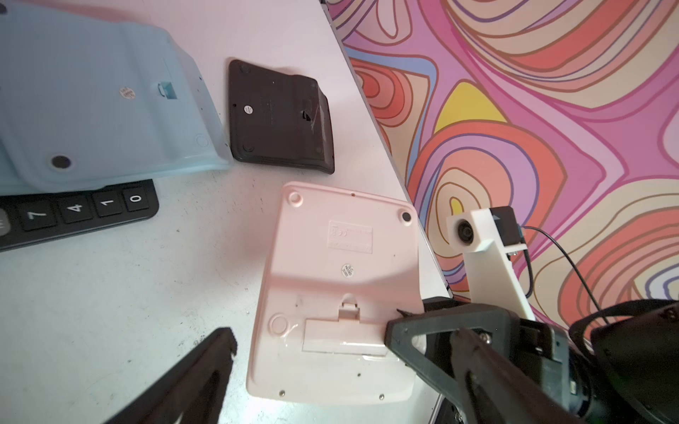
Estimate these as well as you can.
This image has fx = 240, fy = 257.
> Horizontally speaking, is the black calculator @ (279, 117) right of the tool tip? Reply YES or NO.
NO
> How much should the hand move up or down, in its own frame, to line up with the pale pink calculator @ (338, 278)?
down by 2 cm
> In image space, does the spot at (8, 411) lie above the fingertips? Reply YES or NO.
NO
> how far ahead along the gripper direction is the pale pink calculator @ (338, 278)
6 cm
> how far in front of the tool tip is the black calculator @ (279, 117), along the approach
25 cm
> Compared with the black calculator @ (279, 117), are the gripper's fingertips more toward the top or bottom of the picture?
bottom
